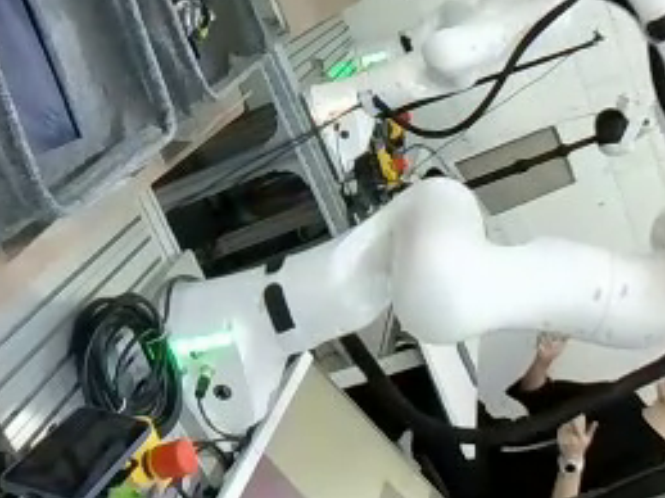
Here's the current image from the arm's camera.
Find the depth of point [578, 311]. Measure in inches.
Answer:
39.4 in
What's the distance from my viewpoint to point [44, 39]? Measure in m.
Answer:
0.746 m
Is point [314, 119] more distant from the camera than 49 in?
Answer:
yep
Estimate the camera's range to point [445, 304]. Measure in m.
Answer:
0.986 m
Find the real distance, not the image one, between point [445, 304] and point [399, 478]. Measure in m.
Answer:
0.508 m
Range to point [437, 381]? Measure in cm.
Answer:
234.0 cm
